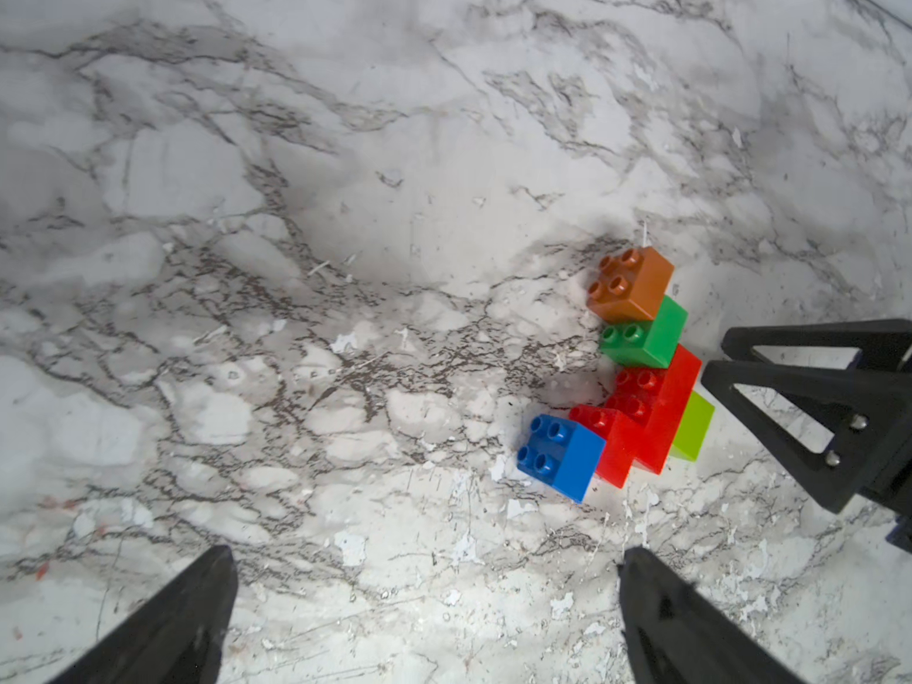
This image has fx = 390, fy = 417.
Q: I want to know the distance between the gripper fingertips and the blue brick at (557,458). Use centimeters. Round it.
A: 11 centimetres in a straight line.
Q: For this image, determine the depth of the lime green brick at (698,411). Use centimeters. Round it.
A: The lime green brick at (698,411) sits about 21 centimetres away.
Q: How much approach distance remains between the fingertips and the orange brick at (628,290) (centimeters)? Round it.
A: Approximately 13 centimetres.
Q: In order to align with the lime green brick at (698,411), should the arm translate left or right?
A: That's right.
